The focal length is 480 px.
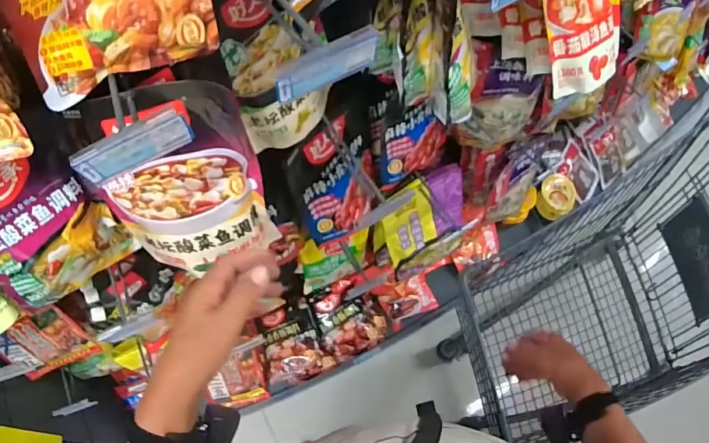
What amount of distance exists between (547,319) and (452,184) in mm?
411

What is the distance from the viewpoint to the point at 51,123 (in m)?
0.391

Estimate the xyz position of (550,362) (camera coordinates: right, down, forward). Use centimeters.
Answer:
(26.2, 19.0, 57.4)

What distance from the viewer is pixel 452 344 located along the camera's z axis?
1.353 metres

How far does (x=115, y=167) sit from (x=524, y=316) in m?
0.995

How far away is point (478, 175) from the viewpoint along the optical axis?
3.540 ft

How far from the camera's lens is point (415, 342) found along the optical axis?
1.484 meters

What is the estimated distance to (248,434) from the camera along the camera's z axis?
143.9cm

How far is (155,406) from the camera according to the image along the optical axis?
0.356m

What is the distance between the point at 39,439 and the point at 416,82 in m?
0.857

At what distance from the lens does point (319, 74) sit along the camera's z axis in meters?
0.342

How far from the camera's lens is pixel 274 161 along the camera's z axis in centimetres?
67.1

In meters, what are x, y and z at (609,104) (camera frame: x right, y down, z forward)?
(0.831, -0.320, 1.346)

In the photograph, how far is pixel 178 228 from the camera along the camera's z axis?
480 millimetres

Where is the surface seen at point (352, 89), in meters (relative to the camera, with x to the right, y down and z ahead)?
(0.000, -0.202, 0.723)
